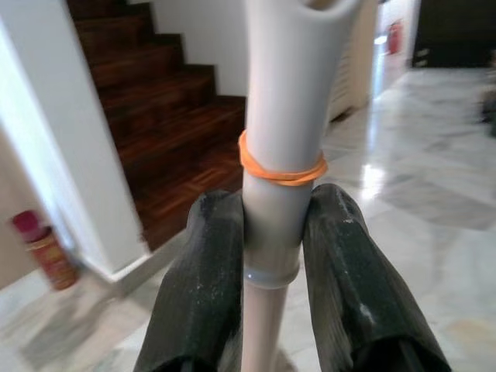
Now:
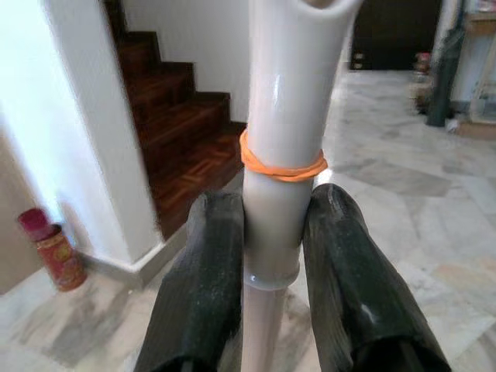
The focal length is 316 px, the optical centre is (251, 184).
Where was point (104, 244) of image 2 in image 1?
[90, 250]
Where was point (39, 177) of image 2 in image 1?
[36, 180]
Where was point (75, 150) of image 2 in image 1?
[52, 160]
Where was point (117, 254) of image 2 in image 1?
[100, 262]
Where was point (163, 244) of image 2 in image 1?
[149, 256]
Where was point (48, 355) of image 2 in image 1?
[22, 353]
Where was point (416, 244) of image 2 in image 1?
[432, 288]
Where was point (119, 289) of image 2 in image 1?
[102, 296]
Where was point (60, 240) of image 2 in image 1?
[51, 242]
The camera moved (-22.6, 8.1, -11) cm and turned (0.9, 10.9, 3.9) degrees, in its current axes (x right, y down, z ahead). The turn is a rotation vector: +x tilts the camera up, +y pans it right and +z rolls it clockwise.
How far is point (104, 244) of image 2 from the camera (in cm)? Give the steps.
Same point in image 1: (90, 250)
Lens distortion: small
Corrected for the turn = (90, 250) rotated by (-0.9, -10.9, -3.9) degrees = (10, 278)
Disparity in x = 10 - 104 = -94 px
Pixels from centre = 10 - 251 = -241 px
Depth = (focal length * move right - pixels from centre * move ahead) / disparity = (316 * (-22.6) - (-241) * (-11)) / (-94) = (-7141.6 - 2651) / (-94) = -9792.6 / (-94) = 104.2 cm
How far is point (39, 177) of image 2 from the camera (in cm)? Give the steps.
Same point in image 1: (36, 180)
Lens distortion: small
Corrected for the turn = (36, 180) rotated by (-0.9, -10.9, -3.9) degrees = (-66, 204)
Disparity in x = -66 - 39 = -105 px
Pixels from centre = -66 - 251 = -317 px
Depth = (focal length * move right - pixels from centre * move ahead) / disparity = (316 * (-22.6) - (-317) * (-11)) / (-105) = (-7141.6 - 3487) / (-105) = -10628.6 / (-105) = 101.2 cm
